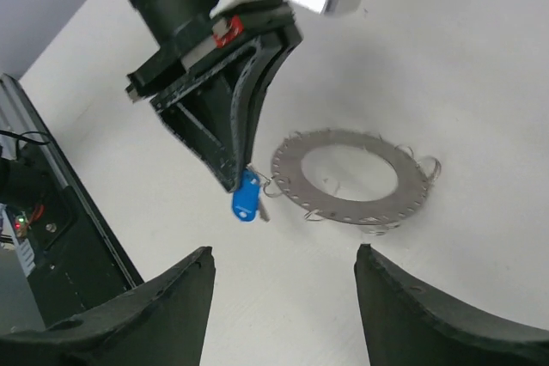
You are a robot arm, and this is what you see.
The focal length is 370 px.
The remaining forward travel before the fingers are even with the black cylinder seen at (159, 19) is 13.8 cm.
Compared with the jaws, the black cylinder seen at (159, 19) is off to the left.
